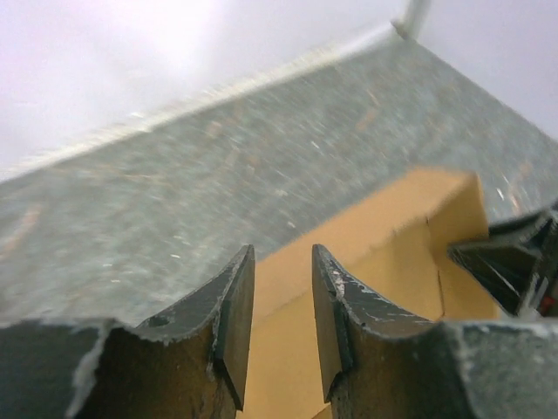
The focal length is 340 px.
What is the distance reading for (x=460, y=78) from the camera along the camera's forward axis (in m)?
0.66

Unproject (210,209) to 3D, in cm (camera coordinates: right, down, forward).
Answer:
(-9.9, 0.0, 45.6)

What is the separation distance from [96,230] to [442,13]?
2.473 feet

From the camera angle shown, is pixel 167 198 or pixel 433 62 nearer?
pixel 167 198

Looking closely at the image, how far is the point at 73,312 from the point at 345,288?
383 mm

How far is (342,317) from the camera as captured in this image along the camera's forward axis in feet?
0.25

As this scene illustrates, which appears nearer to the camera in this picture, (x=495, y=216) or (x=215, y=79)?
(x=495, y=216)

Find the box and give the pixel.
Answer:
(384,253)

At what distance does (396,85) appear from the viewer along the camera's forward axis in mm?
635

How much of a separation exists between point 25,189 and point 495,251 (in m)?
0.55

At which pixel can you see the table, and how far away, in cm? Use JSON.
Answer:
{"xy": [174, 201], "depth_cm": 45.9}

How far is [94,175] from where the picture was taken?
47.3cm

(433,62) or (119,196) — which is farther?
(433,62)

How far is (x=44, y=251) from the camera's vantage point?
0.41 meters

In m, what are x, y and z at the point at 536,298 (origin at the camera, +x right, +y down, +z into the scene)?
(0.180, 0.064, 0.240)

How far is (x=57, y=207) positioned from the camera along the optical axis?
1.445ft

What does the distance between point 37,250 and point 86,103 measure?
0.662 ft

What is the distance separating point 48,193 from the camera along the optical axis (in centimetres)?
45.1

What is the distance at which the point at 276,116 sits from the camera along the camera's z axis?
1.847 ft
